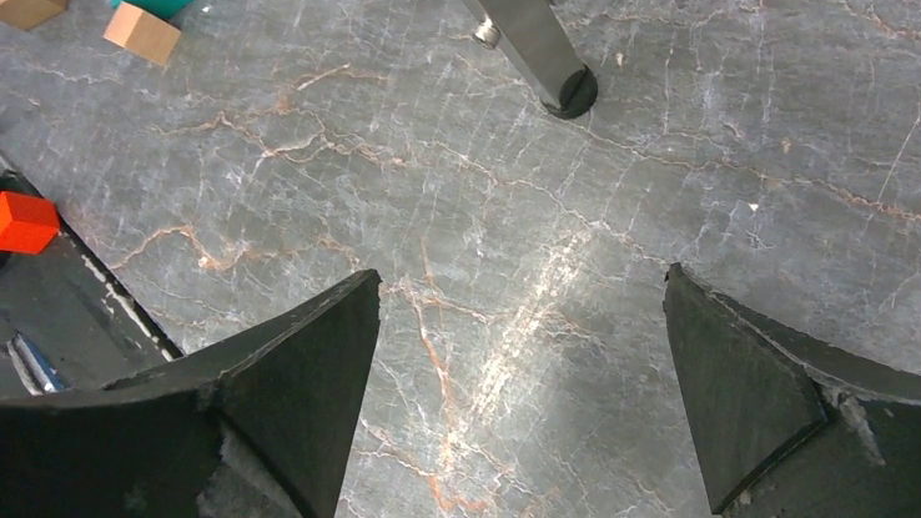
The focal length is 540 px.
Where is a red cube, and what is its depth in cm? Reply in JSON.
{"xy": [28, 212], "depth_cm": 32.3}
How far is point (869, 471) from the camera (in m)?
0.061
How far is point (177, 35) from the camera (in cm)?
33.2
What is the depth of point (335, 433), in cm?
11.4
